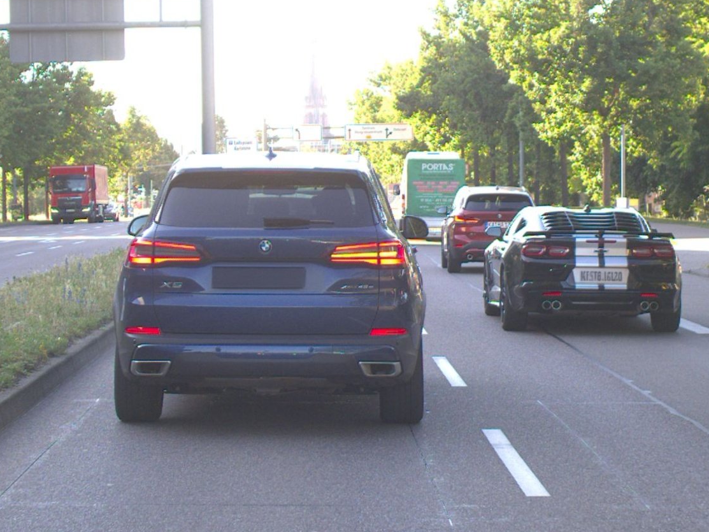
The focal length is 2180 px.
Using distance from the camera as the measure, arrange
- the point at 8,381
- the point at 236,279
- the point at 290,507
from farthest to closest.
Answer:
1. the point at 8,381
2. the point at 236,279
3. the point at 290,507

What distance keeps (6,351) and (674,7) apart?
4853 centimetres

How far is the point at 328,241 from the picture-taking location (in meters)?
12.7

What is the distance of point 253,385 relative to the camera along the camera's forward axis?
12.7 m

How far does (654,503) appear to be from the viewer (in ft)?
35.8

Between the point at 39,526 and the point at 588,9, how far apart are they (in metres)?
55.8

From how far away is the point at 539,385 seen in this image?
56.7ft

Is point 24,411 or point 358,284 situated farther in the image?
point 24,411

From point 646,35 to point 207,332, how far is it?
50687 millimetres

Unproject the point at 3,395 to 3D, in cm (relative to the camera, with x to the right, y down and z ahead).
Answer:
(-220, 80, 1367)

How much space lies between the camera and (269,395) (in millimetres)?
13035

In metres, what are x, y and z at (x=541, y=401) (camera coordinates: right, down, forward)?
(1.36, 0.98, 15.93)

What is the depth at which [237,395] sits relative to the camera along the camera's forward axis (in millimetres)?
12825

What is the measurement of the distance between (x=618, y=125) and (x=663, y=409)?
4917cm

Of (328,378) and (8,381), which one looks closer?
(328,378)

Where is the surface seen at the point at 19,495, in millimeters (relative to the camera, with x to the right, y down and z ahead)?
(-1655, 1125, 10807)

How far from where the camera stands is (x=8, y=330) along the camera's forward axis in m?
19.2

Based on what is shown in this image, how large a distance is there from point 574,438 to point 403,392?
4.62 ft

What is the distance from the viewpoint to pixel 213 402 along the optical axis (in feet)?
44.0

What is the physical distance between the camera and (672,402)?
15.9 metres

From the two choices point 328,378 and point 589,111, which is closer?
point 328,378

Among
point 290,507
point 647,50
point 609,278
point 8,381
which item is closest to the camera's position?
point 290,507

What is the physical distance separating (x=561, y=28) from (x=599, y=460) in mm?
51638
